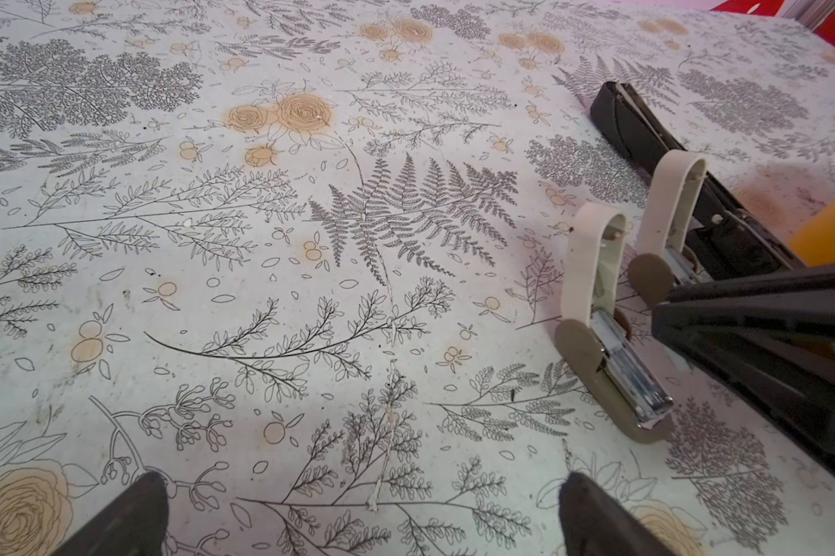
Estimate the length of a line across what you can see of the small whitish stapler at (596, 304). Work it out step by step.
Real size: about 10.6 cm
Edge pixels: (574, 217), (631, 439)
Apparent size = sqrt((631 - 574)^2 + (439 - 217)^2) = 229 px
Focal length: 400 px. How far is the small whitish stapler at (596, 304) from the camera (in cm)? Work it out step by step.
Depth = focal length * real size / apparent size = 400 * 10.6 / 229 = 18.5 cm
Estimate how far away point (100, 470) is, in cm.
16.1
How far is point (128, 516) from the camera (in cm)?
7.8
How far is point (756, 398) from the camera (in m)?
0.15
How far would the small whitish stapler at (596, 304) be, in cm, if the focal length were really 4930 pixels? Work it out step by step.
Depth = focal length * real size / apparent size = 4930 * 10.6 / 229 = 228.2 cm
